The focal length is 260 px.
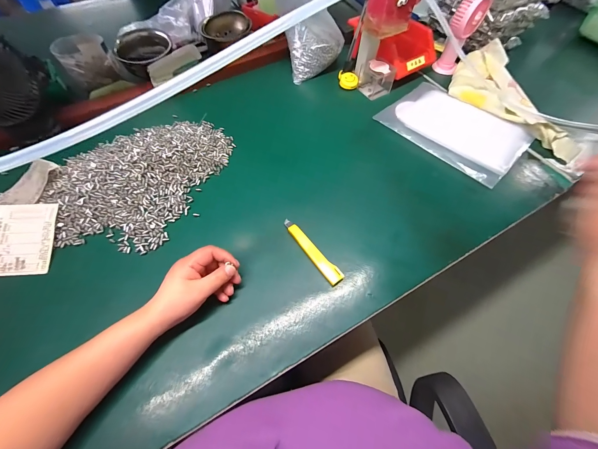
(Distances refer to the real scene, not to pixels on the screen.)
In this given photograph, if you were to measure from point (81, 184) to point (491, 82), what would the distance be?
2.741ft

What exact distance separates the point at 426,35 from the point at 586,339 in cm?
63.1

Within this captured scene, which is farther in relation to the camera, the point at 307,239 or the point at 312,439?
the point at 307,239

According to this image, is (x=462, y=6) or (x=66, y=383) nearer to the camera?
(x=66, y=383)

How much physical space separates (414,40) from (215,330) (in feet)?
2.375

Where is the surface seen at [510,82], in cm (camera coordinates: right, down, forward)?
(46.9, -31.6, 57.5)

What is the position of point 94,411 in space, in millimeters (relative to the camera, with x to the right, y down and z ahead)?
(-233, 212, 294)

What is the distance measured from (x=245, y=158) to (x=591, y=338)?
1.780ft

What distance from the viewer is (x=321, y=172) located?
0.551 m

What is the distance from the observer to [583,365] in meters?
0.279

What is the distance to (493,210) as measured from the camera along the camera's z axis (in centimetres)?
43.8

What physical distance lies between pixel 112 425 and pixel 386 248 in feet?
1.604

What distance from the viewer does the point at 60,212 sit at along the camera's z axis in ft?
1.372

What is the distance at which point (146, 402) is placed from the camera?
30.6 cm

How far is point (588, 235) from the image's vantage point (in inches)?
10.51

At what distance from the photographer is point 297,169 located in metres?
0.550

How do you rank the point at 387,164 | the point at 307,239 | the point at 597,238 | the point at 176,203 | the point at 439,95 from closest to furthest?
the point at 597,238 < the point at 307,239 < the point at 176,203 < the point at 387,164 < the point at 439,95

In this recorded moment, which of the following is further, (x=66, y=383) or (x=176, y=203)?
(x=176, y=203)

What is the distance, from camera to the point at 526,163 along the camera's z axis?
1.606 feet

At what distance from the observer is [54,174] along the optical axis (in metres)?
0.453

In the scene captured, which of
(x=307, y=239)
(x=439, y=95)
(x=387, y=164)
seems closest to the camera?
(x=307, y=239)

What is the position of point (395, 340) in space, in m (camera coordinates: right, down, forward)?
(0.321, 0.385, 0.858)

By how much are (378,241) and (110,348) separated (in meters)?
0.458
